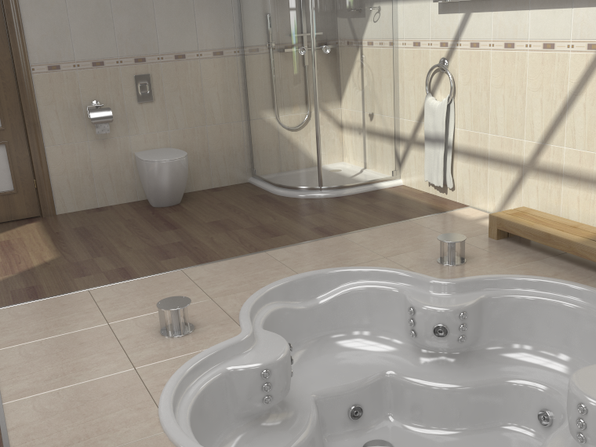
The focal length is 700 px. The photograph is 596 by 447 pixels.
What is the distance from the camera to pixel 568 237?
3.49m

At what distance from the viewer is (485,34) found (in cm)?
423

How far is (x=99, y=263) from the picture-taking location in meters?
3.98

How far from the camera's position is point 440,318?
10.6 ft

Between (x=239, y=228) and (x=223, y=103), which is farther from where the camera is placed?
(x=223, y=103)

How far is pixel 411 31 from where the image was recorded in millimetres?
4881

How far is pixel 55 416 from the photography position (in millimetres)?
2419

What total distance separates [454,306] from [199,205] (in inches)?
95.2

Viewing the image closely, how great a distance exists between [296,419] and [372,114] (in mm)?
2699

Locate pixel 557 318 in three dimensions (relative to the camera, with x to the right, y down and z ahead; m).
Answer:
(1.22, 0.45, 3.24)

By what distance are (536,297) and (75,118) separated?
3.40 meters

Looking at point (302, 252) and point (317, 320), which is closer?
point (317, 320)

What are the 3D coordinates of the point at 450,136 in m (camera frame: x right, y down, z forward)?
(1.02, -0.58, 4.65)

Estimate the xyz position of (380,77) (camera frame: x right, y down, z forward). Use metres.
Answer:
(0.60, -1.05, 5.04)

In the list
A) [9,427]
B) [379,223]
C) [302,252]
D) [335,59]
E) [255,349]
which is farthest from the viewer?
[335,59]

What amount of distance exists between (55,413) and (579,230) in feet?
8.67

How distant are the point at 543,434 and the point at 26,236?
3.38 m

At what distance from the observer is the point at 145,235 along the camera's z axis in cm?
446

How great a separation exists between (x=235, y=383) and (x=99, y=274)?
1360 mm

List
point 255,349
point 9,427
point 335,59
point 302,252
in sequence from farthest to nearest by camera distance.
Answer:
point 335,59
point 302,252
point 255,349
point 9,427

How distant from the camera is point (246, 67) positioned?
5409 mm

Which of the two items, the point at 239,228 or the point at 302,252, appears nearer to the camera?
the point at 302,252

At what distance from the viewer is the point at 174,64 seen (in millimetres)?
5234
